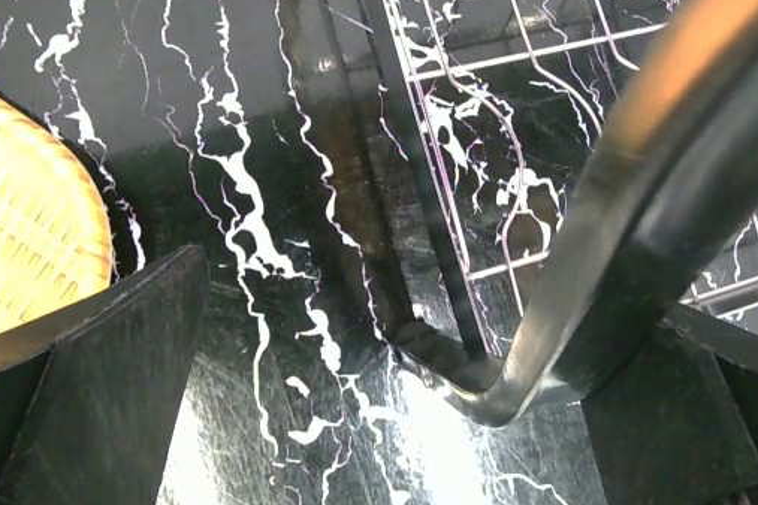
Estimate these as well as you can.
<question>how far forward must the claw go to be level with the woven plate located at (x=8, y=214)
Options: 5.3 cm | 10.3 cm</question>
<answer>5.3 cm</answer>
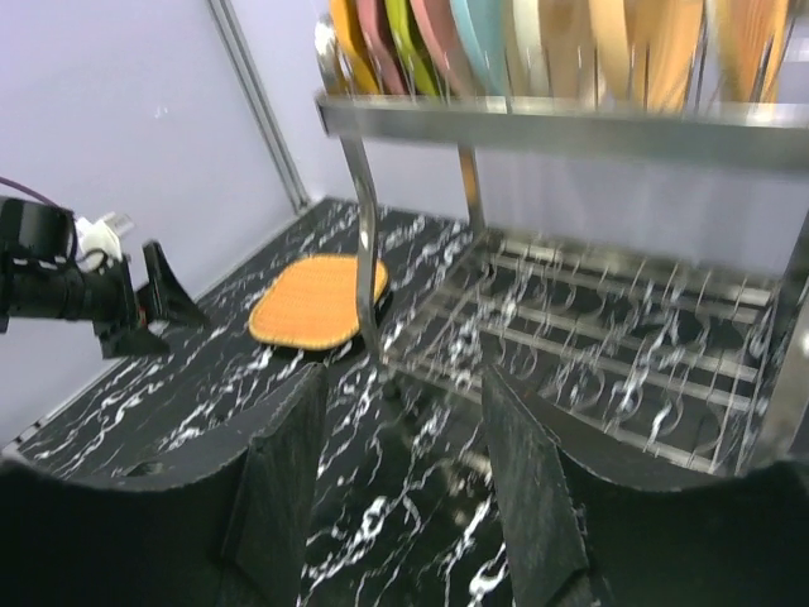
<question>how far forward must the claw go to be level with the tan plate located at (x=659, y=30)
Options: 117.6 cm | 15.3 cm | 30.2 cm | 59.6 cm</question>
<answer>30.2 cm</answer>
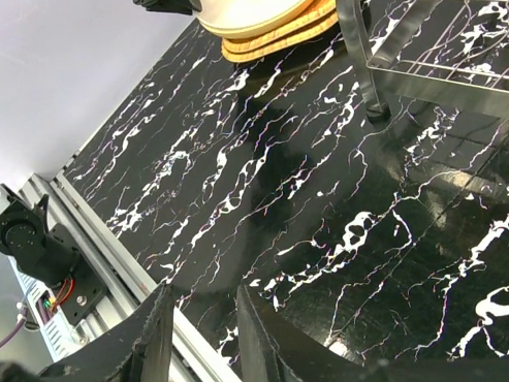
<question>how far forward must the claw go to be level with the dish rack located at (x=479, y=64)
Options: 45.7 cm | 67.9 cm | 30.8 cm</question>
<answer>30.8 cm</answer>
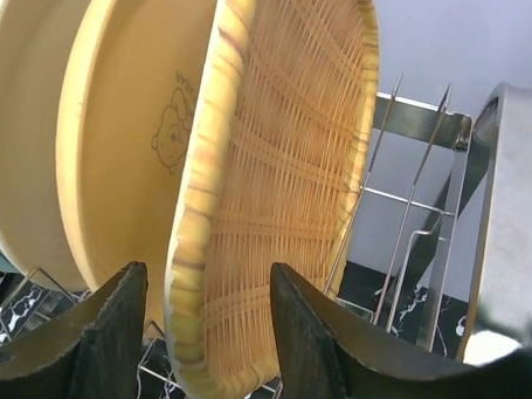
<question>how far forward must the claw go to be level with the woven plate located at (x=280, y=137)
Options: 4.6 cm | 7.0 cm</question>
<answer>7.0 cm</answer>
